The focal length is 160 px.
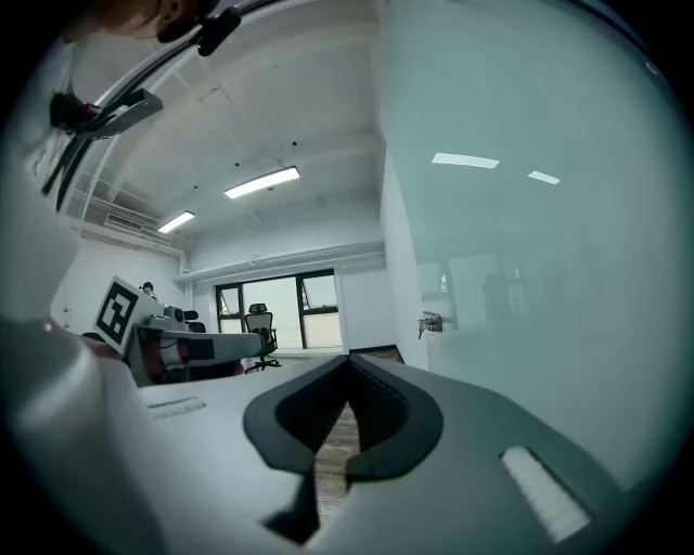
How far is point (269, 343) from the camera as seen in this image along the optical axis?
249.7 centimetres

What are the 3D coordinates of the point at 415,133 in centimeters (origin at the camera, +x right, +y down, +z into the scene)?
(26.0, -54.8, 50.7)

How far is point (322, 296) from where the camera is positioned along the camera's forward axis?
10.613 feet

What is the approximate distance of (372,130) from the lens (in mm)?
1800

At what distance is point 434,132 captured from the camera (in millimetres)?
390

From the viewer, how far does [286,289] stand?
3326 millimetres

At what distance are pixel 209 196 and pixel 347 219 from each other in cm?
271.1

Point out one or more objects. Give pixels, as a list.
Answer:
- door (530, 271)

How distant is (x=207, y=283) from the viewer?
3.319 meters

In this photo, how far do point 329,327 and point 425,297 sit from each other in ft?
8.883

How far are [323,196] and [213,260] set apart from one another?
3009mm

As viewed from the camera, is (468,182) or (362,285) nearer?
(468,182)

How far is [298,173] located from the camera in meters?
1.850

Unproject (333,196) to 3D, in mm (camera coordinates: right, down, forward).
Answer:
(-330, -1542, 3141)

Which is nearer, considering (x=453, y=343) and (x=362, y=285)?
(x=453, y=343)

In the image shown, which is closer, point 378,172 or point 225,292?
point 378,172

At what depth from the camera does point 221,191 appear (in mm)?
2347

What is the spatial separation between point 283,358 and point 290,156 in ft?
11.718
